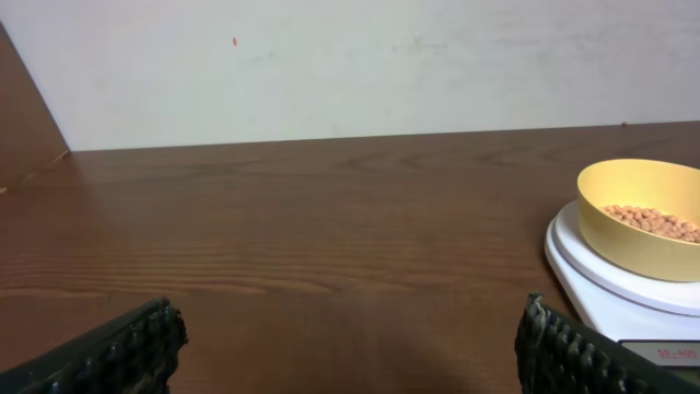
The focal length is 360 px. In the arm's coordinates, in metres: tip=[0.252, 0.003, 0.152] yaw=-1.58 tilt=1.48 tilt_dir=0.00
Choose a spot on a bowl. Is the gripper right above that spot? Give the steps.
Bowl: pixel (645, 220)
Spot straight below the gripper: below the picture
Offset right in the picture: about 0.237 m
Offset up in the picture: about 0.177 m
Picture right, in the arm's axes = (cos(yaw), sin(yaw)) = (cos(-1.58), sin(-1.58)) = (-0.009, -1.000)
Picture up, in the arm's axes = (-sin(yaw), cos(yaw)) = (1.000, -0.009)
Move = offset right * picture right + offset up * picture up = 0.237 * (-0.009, -1.000) + 0.177 * (1.000, -0.009) = (0.175, -0.239) m
Goal = tip + move = (0.252, 0.003) + (0.175, -0.239) = (0.427, -0.236) m
Distance to move = sqrt(0.175^2 + (-0.239)^2) = 0.296 m
Lined up (within 0.02 m)? 0.296 >= 0.02, so no
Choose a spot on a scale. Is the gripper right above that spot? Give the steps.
Scale: pixel (613, 289)
Spot straight below the gripper: below the picture
Offset right in the picture: about 0.188 m
Offset up in the picture: about 0.127 m
Picture right, in the arm's axes = (cos(yaw), sin(yaw)) = (cos(-1.58), sin(-1.58)) = (-0.009, -1.000)
Picture up, in the arm's axes = (-sin(yaw), cos(yaw)) = (1.000, -0.009)
Move = offset right * picture right + offset up * picture up = 0.188 * (-0.009, -1.000) + 0.127 * (1.000, -0.009) = (0.125, -0.189) m
Goal = tip + move = (0.252, 0.003) + (0.125, -0.189) = (0.377, -0.186) m
Distance to move = sqrt(0.125^2 + (-0.189)^2) = 0.227 m
Lined up (within 0.02 m)? 0.227 >= 0.02, so no
